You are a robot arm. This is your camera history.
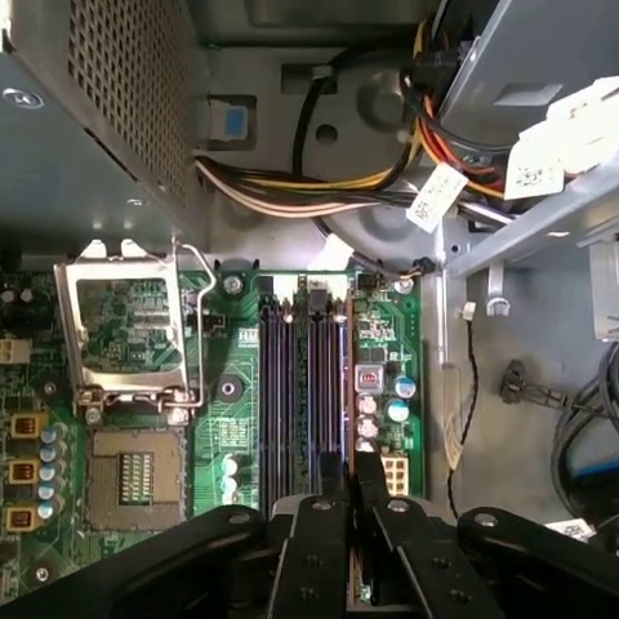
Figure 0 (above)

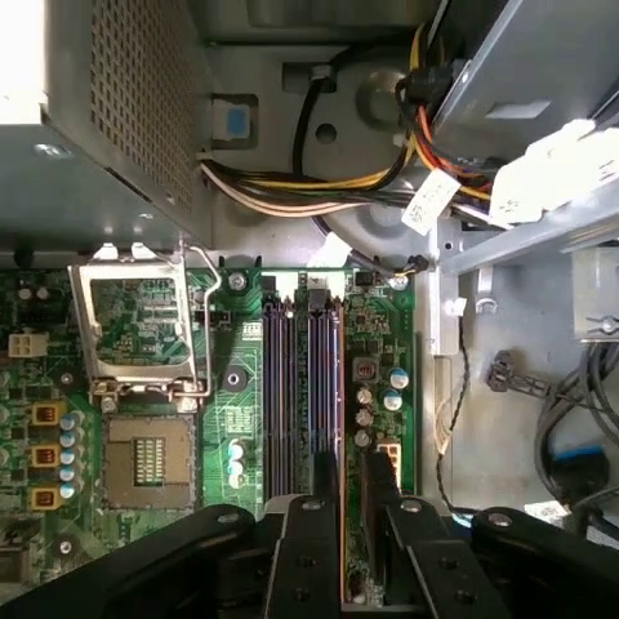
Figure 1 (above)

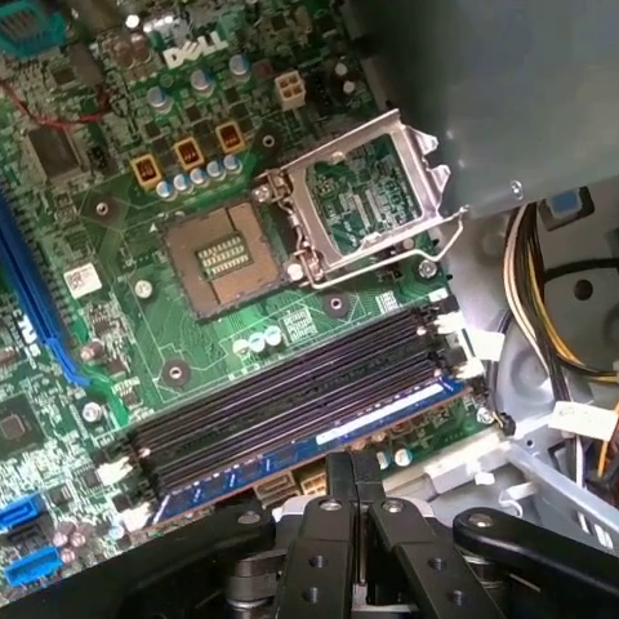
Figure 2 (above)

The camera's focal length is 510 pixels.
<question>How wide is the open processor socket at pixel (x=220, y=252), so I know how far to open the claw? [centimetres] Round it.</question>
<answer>4</answer>
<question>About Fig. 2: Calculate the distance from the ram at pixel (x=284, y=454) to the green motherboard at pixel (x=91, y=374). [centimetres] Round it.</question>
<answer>9</answer>
